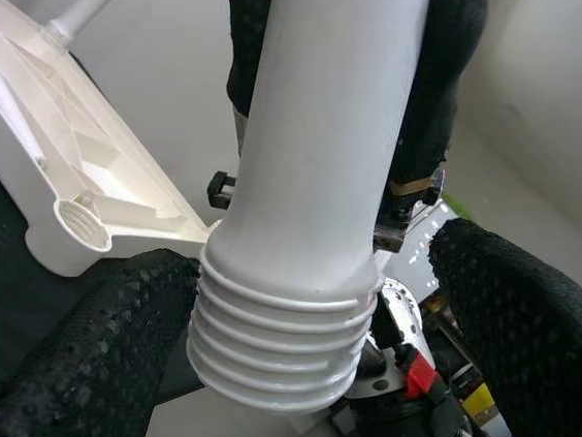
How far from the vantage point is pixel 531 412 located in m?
0.066

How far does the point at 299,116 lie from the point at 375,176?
22 mm

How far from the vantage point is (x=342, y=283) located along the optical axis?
0.094m

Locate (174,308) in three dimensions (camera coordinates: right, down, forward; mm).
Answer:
(-24, 18, 85)

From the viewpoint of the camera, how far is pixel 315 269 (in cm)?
9.2

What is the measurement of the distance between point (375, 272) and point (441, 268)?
0.052 feet

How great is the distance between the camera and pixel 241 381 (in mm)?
90

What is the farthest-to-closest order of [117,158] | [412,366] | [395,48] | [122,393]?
[117,158] → [412,366] → [395,48] → [122,393]

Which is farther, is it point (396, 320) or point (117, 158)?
point (117, 158)

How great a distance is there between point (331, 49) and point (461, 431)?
0.799 ft

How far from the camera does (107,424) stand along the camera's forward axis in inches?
2.38

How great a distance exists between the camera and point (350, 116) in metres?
0.088

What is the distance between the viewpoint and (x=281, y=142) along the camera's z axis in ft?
0.296

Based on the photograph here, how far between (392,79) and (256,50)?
33 mm

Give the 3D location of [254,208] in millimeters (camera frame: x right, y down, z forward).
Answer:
(-8, -2, 94)

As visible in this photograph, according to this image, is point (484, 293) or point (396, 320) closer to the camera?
point (484, 293)

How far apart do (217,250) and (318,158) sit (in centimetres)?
3.1

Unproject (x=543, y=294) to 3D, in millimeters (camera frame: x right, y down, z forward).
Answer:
(40, 12, 67)

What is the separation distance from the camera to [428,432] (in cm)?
23.1

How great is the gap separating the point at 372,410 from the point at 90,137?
39.7 cm

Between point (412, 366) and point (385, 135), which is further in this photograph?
point (412, 366)

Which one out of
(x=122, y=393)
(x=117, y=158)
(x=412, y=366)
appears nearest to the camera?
(x=122, y=393)

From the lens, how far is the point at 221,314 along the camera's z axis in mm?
92
